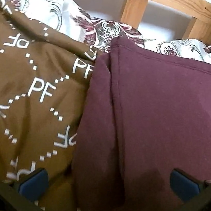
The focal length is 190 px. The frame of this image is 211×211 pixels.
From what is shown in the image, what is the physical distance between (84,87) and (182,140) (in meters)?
0.135

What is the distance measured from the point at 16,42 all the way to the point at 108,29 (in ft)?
0.615

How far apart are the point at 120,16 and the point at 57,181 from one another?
1.148 feet

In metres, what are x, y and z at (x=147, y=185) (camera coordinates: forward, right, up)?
(0.151, 0.036, -0.068)

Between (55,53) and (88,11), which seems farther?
(88,11)

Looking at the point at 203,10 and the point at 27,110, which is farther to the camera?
the point at 203,10

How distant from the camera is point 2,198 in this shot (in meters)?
0.072

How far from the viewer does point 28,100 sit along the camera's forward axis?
201mm

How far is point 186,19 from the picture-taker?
42.2 centimetres

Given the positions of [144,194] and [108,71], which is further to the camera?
[108,71]

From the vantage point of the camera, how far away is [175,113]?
0.200 m

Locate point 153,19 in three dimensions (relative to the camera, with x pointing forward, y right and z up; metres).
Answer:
(0.419, 0.113, 0.210)

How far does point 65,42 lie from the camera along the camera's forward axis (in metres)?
0.241

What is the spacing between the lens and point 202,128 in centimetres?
19.5

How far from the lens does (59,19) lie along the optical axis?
0.969ft

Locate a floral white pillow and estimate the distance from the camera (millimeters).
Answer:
[107,29], 348 millimeters

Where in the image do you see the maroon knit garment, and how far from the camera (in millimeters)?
(184, 120), 198 millimeters

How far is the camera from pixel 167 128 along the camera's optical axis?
0.616 feet

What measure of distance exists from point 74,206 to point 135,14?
1.241 feet
